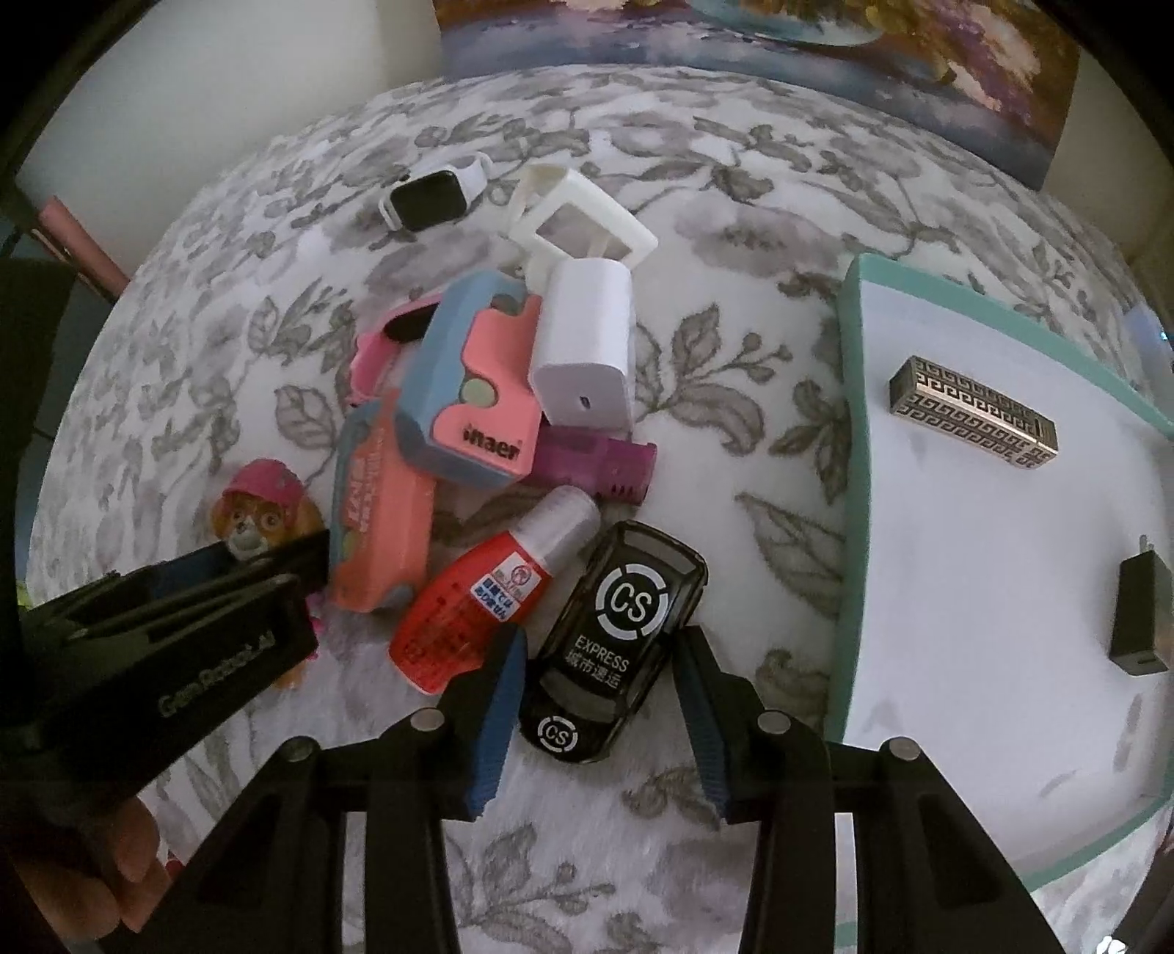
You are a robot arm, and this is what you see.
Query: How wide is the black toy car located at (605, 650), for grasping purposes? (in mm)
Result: Around 29mm, I'd say.
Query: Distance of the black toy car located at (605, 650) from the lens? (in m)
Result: 0.105m.
